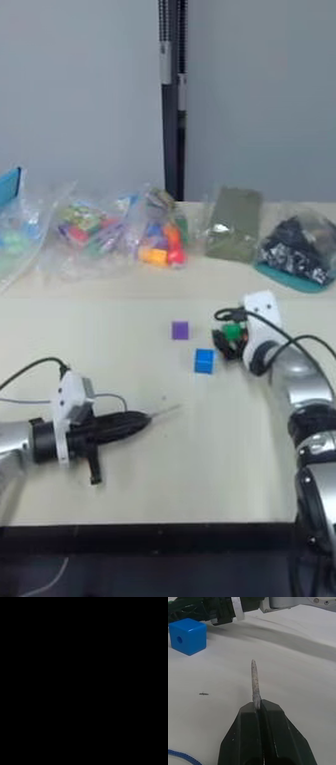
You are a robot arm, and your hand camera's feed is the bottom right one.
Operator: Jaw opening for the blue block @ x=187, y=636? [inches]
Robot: Around 1.5 in, I'd say.
